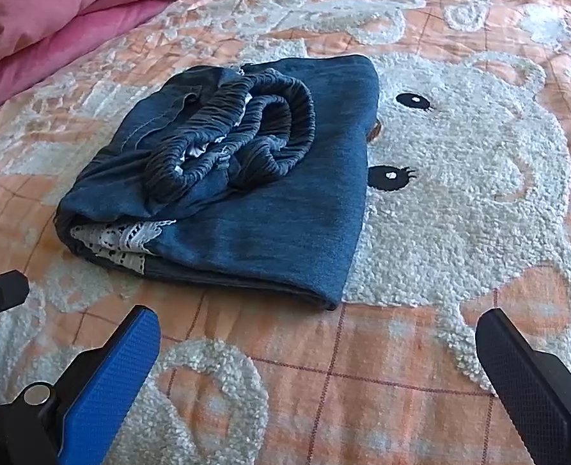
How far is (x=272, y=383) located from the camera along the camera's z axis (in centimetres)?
18.4

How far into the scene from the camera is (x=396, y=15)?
413 mm

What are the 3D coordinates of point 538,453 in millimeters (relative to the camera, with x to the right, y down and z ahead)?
(54, 50, 63)

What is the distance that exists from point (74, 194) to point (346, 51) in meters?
0.31

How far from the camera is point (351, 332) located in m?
0.19

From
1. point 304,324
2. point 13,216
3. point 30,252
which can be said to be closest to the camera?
point 304,324

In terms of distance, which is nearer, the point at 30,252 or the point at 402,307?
the point at 402,307

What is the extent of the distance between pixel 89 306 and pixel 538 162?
32.1 centimetres

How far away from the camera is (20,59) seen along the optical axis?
1.715 feet

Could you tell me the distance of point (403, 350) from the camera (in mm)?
180

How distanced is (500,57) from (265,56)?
0.26 m

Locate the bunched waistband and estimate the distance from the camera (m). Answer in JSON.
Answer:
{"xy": [232, 141], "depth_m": 0.226}

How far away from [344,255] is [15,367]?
24.0 cm

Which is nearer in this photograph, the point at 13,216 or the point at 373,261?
the point at 373,261

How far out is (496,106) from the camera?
0.29 m

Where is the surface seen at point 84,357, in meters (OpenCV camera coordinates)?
(-0.050, 0.032, 0.086)

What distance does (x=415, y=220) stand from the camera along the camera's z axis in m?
0.23

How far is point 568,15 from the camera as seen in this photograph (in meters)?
0.44
